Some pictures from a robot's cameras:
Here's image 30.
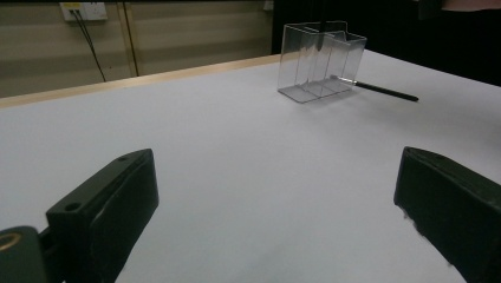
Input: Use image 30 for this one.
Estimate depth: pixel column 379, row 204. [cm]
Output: 22.5
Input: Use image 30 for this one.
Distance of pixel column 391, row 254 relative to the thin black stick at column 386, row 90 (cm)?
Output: 32.4
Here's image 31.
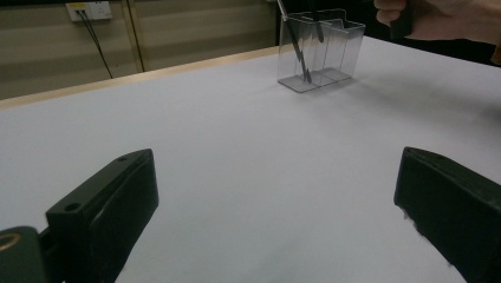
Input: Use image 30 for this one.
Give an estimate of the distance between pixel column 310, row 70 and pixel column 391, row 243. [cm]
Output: 23.7
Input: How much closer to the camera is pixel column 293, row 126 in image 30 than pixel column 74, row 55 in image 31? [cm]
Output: 88.6
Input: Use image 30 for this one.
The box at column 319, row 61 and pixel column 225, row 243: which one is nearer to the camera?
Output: pixel column 225, row 243
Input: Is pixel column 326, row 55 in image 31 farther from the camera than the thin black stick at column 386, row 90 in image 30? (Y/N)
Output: N
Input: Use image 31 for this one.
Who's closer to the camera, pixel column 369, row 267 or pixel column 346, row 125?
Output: pixel column 369, row 267
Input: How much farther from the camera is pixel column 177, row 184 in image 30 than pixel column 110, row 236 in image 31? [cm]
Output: 16.4
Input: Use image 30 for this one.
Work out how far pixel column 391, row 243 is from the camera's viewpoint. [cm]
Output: 19.2
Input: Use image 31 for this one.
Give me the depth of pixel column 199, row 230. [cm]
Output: 19.1
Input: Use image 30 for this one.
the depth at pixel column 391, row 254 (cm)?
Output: 18.5
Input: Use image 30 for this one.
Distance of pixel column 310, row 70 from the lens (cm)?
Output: 35.0
